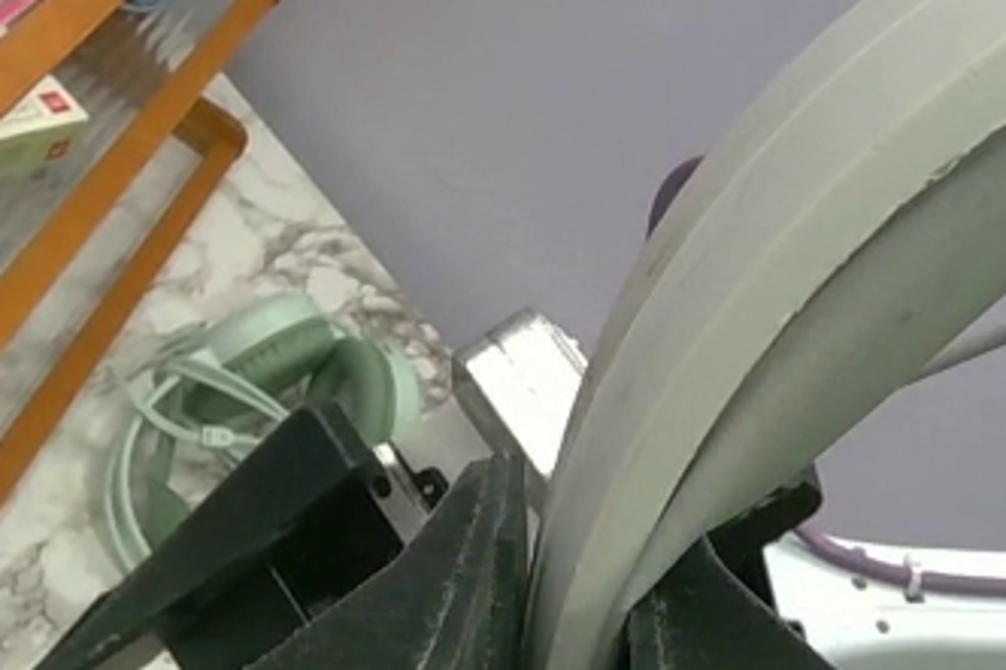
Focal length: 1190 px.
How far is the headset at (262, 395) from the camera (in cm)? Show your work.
Actual size ≈ 18.0 cm
Edges: (107, 474), (367, 343)
Size in the image = √((367 − 107)² + (474 − 343)²) = 291 px
Depth = focal length × actual size ÷ size in the image = 1190 × 18.0 ÷ 291 = 73.6 cm
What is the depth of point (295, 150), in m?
1.064
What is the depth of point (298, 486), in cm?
29.0
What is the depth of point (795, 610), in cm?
43.3
